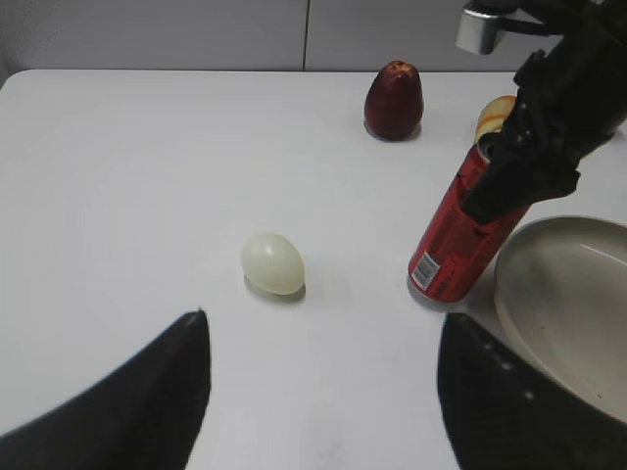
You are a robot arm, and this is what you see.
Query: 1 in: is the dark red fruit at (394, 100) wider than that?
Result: yes
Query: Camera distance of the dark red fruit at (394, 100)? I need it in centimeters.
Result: About 51.6 cm from the camera.
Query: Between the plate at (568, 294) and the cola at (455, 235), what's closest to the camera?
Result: Closer: the cola
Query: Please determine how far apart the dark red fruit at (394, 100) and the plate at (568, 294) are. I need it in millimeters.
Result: I get 254 mm.
